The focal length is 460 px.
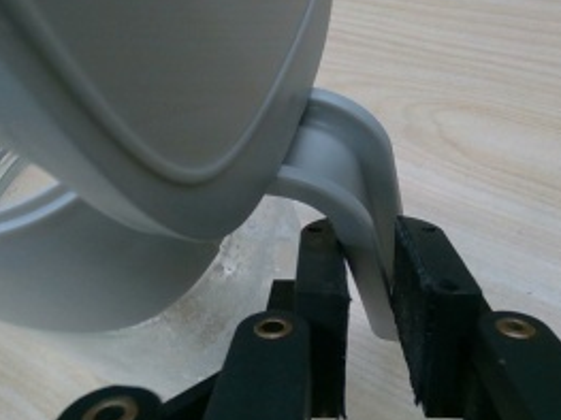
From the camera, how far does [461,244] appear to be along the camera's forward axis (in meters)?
0.16

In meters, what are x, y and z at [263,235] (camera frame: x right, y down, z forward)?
(-0.006, 0.010, 0.184)

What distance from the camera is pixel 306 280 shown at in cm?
8.0

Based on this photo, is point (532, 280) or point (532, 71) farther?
point (532, 71)

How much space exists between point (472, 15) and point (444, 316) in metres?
0.22

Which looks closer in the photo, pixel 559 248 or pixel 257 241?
pixel 559 248

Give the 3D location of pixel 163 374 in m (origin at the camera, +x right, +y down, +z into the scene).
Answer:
(-0.040, 0.057, 0.162)

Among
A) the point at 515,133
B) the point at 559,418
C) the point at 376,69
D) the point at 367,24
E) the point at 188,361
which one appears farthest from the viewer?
the point at 367,24

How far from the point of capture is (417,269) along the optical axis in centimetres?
8.1

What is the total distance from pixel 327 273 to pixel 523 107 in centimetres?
16.0

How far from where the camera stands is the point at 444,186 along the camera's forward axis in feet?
0.59

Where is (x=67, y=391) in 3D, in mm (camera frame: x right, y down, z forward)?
(-74, 64, 167)

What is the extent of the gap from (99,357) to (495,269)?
0.14m

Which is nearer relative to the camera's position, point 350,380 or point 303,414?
point 303,414

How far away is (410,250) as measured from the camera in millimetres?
88

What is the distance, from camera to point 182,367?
0.533 feet

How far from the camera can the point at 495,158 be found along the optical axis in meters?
0.18

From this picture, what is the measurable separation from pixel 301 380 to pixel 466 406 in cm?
3.4

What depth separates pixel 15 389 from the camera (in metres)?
0.17

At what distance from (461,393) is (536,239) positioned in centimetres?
10.5

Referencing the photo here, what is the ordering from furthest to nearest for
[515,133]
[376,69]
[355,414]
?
[376,69] → [515,133] → [355,414]

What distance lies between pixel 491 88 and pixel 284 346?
18.6 centimetres

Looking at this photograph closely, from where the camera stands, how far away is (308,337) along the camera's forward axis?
69 mm
